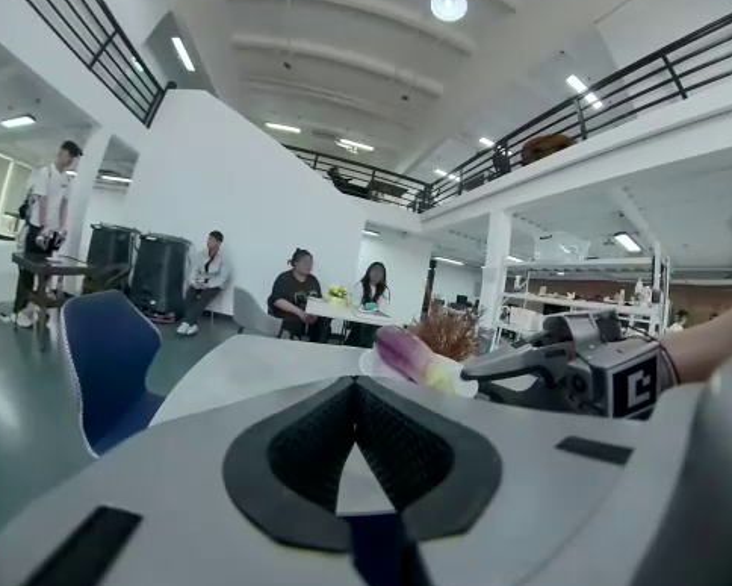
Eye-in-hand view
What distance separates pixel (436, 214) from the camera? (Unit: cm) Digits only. 473
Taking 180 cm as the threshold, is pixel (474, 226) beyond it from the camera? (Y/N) Y.
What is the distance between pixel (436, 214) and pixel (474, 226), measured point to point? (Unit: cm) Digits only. 85
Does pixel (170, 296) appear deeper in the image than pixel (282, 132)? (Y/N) N.
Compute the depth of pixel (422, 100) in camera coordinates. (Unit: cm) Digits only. 505
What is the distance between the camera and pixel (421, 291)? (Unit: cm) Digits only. 692
